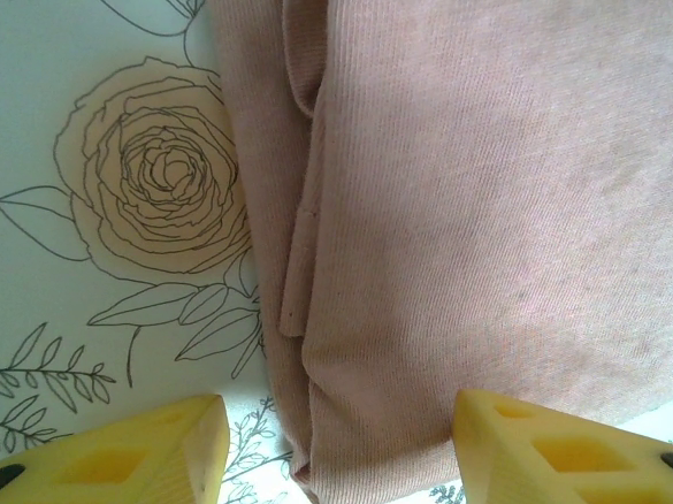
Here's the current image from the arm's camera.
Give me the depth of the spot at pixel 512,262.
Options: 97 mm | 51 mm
97 mm
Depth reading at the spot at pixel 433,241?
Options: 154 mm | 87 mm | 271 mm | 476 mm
87 mm
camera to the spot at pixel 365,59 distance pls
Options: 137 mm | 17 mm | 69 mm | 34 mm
69 mm
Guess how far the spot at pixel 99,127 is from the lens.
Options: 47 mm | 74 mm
74 mm
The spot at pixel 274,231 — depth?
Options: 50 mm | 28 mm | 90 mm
90 mm
